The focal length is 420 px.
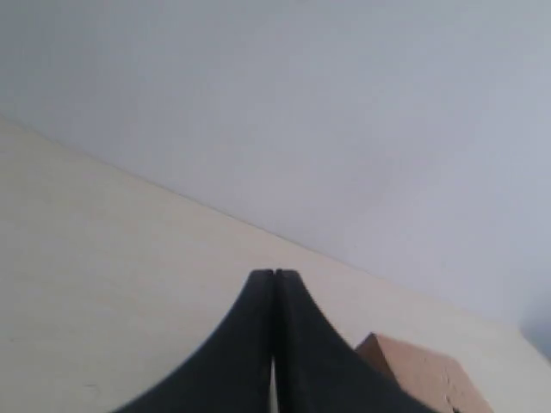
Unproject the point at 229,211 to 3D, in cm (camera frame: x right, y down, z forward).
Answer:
(-7.9, 4.3, 74.9)

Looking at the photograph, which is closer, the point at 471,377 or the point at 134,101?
the point at 134,101

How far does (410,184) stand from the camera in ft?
2.561

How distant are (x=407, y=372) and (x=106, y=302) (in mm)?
306

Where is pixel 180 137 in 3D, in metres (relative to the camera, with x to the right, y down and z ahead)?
(-0.147, -0.079, 0.668)

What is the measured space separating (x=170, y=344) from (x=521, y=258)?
0.795 m

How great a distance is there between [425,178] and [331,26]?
0.333 metres

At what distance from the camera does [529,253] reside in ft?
2.986

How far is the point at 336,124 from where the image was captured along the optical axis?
2.290ft

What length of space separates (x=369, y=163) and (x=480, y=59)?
0.236 m

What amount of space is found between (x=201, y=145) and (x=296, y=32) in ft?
0.742

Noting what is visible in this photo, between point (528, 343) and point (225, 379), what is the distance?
111.9cm

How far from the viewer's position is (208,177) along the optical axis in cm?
71.1

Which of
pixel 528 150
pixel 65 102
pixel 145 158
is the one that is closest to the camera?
pixel 65 102

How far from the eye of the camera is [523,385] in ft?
2.517

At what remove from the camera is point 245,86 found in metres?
0.644

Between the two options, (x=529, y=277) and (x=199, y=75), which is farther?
(x=529, y=277)

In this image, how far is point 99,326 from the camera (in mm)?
407

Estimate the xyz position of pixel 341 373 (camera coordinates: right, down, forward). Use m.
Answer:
(0.011, 0.030, 0.070)

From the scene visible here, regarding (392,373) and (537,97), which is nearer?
(392,373)

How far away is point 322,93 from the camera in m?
0.667

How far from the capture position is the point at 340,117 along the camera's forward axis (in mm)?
693

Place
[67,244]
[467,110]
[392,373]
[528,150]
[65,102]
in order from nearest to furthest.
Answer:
[392,373], [67,244], [65,102], [467,110], [528,150]
